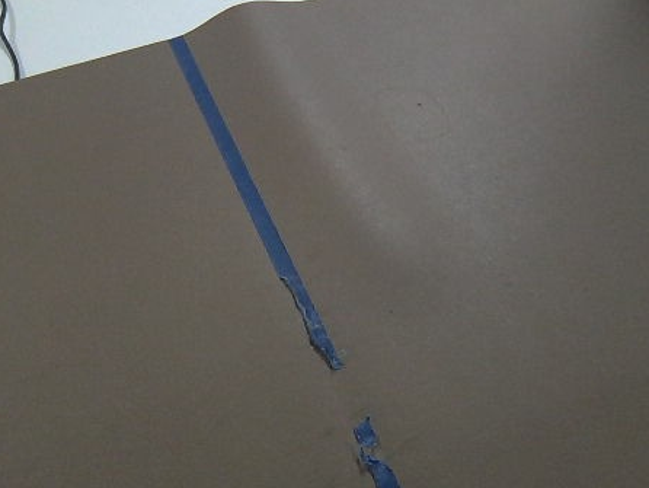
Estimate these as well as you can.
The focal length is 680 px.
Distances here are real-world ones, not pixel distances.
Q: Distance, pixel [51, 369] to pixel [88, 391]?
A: 0.9 inches.
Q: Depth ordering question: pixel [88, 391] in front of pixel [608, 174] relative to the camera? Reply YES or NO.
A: YES.
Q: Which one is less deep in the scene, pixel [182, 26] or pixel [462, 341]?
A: Pixel [462, 341].
